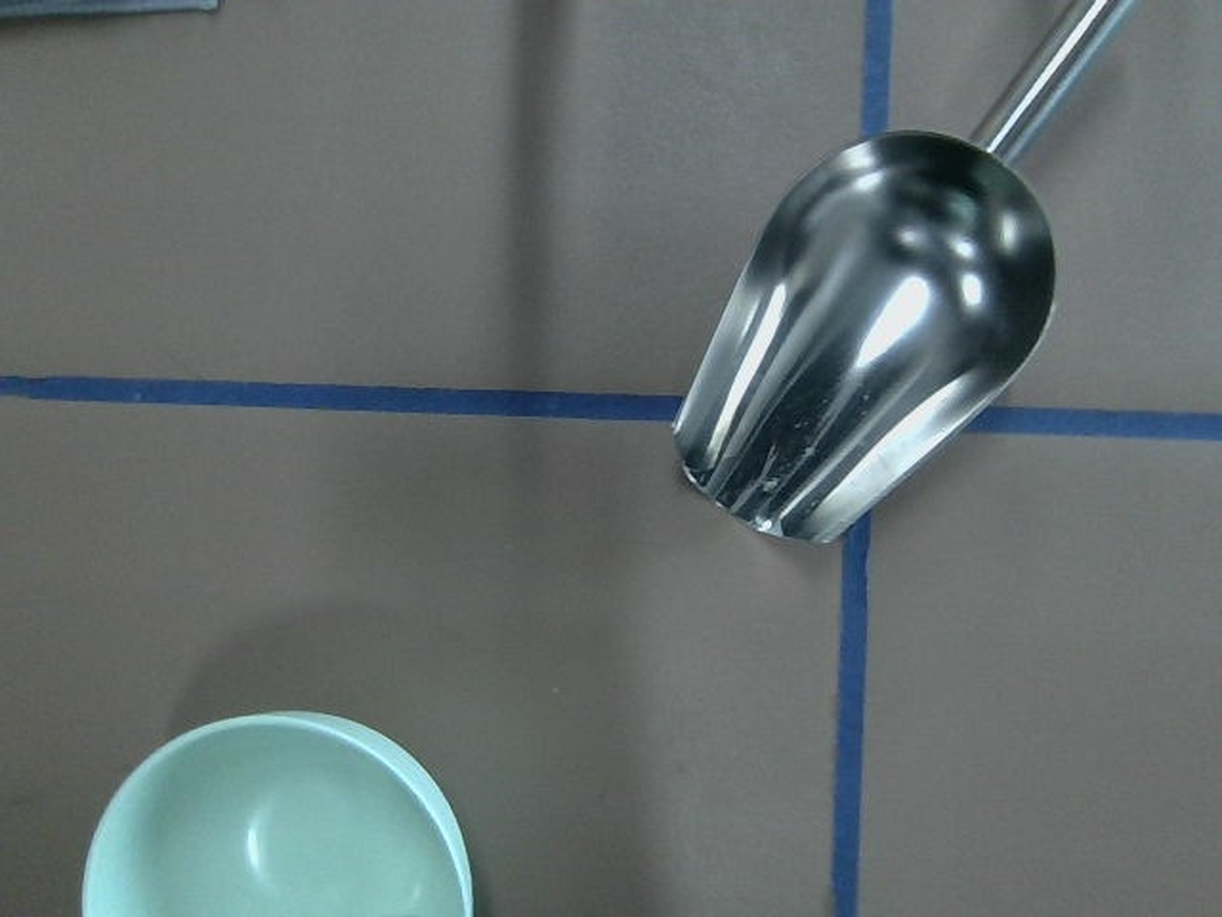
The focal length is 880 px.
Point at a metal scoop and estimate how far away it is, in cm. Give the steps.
Location: (888, 306)
Opposite edges: (795, 186), (1046, 316)
Apparent span = √((1046 − 795)² + (316 − 186)²) = 283 px
Real span ≈ 9.2 cm
Depth = focal length × real span / apparent span = 880 × 9.2 / 283 = 28.6 cm
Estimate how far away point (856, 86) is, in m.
0.33
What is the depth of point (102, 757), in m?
0.36
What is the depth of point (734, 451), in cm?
32.3
